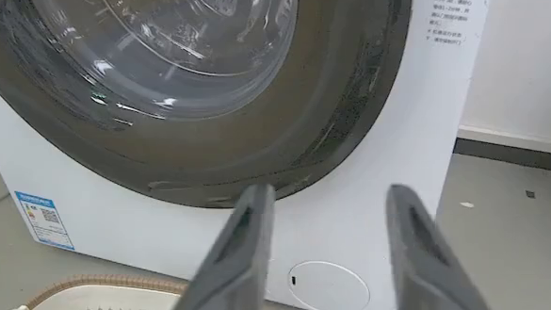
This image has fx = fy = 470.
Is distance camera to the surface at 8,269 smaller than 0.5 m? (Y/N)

N.

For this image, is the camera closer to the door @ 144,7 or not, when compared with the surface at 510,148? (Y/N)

Y.

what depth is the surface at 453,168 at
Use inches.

Looks like 38.0 in.

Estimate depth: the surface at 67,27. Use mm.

I'd say 538 mm.

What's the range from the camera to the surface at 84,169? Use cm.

Depth: 62.7 cm.

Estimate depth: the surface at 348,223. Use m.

The depth is 0.529 m.

